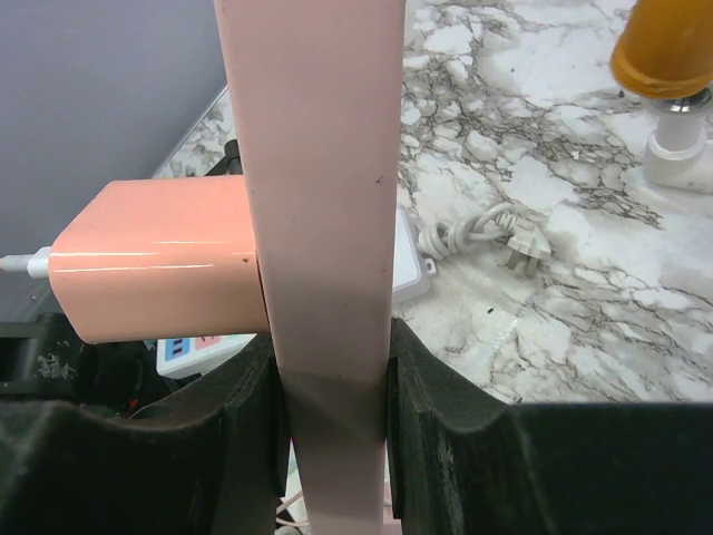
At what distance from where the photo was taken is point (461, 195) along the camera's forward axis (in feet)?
1.337

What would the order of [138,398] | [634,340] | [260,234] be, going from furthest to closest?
[138,398] → [634,340] → [260,234]

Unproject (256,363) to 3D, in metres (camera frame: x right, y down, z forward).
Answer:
(-0.024, 0.022, 0.100)

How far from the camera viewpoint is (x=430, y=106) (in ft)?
1.499

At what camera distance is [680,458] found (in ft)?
0.100

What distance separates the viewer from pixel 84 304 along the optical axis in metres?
0.089

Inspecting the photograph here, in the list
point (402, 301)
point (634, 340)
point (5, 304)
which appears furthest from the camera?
point (5, 304)

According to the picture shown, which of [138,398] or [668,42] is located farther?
[138,398]

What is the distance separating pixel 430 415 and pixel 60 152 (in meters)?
0.691

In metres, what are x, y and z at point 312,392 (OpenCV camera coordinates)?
(-0.011, 0.030, 0.107)

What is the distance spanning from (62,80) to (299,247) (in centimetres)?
63.1

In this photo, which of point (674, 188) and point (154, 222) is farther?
point (674, 188)

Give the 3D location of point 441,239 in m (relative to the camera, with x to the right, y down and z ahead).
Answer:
(0.070, -0.026, 0.374)

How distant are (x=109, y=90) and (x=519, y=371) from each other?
0.612 m

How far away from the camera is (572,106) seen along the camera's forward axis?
1.272ft

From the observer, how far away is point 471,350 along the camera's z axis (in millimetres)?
358

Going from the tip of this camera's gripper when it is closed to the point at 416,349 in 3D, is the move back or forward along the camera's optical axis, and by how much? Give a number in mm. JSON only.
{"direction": "back", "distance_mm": 40}

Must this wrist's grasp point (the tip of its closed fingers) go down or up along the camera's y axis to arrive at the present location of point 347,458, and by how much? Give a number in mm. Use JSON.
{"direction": "down", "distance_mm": 35}

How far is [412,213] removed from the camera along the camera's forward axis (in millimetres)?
424

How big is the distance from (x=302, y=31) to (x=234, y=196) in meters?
0.048

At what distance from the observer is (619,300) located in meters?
0.322

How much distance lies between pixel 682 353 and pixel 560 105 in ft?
0.759

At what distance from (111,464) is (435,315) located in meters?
0.349

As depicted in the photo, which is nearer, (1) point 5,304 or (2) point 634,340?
(2) point 634,340

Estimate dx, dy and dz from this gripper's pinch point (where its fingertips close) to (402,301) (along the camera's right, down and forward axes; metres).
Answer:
(0.045, 0.009, 0.249)

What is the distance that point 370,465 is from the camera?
0.129 metres

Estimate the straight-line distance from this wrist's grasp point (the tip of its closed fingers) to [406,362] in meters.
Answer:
0.051
